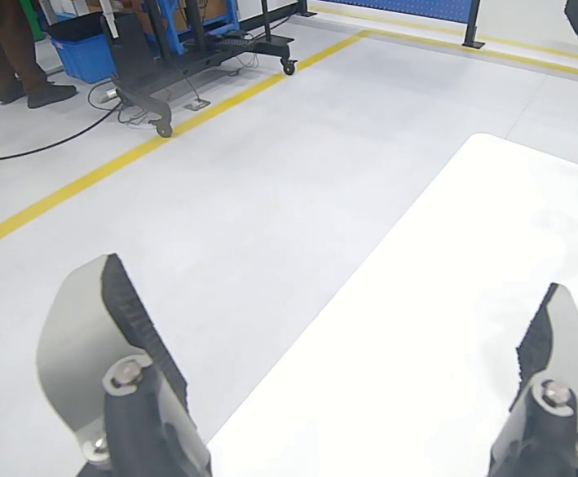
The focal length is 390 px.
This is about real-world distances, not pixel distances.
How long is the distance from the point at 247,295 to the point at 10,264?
88.8cm

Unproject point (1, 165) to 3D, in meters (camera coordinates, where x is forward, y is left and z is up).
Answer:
(2.048, 1.373, 0.349)

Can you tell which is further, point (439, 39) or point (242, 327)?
point (439, 39)

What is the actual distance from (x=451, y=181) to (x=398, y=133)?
1429 mm

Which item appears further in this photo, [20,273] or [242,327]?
[20,273]

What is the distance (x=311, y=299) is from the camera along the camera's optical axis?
4.014 ft

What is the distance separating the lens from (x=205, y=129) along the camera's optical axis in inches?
83.23

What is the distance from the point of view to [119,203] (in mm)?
1700

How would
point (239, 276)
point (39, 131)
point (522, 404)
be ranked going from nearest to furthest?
point (522, 404), point (239, 276), point (39, 131)

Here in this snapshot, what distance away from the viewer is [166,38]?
2.319m

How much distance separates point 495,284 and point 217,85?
7.870 feet

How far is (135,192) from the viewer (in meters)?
1.750

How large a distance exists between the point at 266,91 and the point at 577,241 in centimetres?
217.1

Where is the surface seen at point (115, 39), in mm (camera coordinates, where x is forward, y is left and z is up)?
(2061, 837, 963)

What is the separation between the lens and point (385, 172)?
169.1 cm

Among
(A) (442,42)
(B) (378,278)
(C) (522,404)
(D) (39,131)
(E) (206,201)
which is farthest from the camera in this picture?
(A) (442,42)

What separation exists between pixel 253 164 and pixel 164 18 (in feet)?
3.832

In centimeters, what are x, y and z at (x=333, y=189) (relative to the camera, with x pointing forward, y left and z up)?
(163.4, -18.7, 20.2)

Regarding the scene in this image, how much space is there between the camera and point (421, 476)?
299mm

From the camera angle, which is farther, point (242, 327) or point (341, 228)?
point (341, 228)

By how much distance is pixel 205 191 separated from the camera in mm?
1706

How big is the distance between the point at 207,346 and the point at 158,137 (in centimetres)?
130.9

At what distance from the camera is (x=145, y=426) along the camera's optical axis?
3.04 inches
